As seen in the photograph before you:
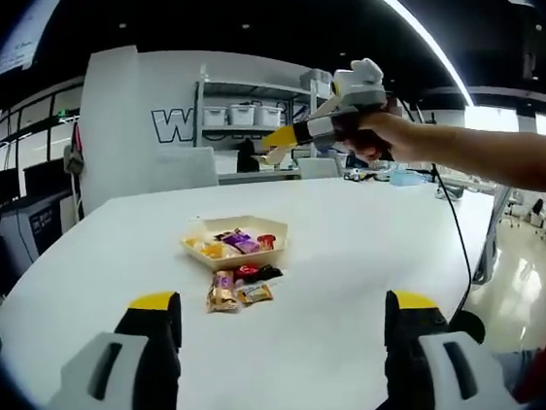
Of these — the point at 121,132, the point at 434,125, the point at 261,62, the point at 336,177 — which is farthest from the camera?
the point at 261,62

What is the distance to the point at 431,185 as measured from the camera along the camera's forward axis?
1362 millimetres

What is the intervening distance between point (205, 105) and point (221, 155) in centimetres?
78.1

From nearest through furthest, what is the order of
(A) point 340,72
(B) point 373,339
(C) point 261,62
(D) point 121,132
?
(B) point 373,339 < (A) point 340,72 < (D) point 121,132 < (C) point 261,62

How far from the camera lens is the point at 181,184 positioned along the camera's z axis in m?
1.212

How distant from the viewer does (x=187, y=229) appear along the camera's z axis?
492 millimetres

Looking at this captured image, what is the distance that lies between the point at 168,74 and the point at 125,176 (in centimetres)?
149.9

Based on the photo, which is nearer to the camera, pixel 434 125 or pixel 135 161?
pixel 434 125

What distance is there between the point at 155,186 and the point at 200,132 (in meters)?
1.098

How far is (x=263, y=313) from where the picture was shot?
0.219 metres

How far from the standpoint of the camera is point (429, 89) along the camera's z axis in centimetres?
337.7

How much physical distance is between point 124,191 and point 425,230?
2.871m

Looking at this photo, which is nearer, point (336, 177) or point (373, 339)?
point (373, 339)

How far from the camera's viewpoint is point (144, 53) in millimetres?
1849

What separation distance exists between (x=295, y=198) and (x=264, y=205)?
16.6cm

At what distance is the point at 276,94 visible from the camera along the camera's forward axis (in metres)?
2.666

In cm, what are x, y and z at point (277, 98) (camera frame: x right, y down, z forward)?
(5.4, -164.1, 286.9)

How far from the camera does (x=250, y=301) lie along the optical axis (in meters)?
0.237

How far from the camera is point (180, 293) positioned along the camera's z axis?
0.246 metres

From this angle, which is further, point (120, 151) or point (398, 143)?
point (120, 151)

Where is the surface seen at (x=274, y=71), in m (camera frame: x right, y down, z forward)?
(0.002, -2.183, 2.848)

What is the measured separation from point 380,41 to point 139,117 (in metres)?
3.783

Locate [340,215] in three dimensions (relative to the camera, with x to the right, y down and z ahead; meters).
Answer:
(0.207, 0.031, 0.606)
